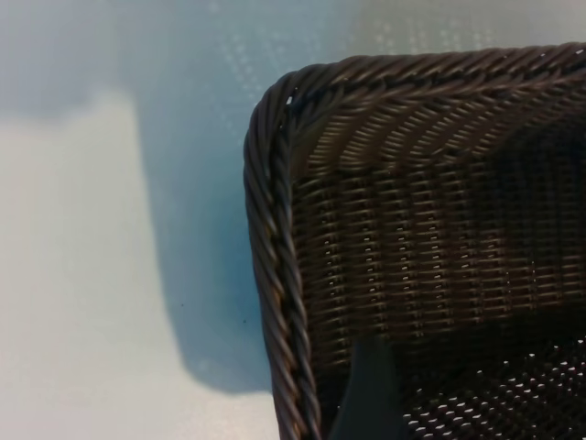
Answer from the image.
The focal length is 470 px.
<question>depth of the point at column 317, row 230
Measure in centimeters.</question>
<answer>23.2 cm.</answer>
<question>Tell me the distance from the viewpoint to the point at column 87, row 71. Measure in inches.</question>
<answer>8.0 in.</answer>
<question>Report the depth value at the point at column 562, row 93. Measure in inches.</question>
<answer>8.1 in.</answer>
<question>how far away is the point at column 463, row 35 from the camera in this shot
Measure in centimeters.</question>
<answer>27.7 cm.</answer>
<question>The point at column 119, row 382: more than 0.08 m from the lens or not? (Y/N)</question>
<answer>Y.</answer>
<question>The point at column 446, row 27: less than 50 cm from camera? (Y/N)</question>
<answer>Y.</answer>
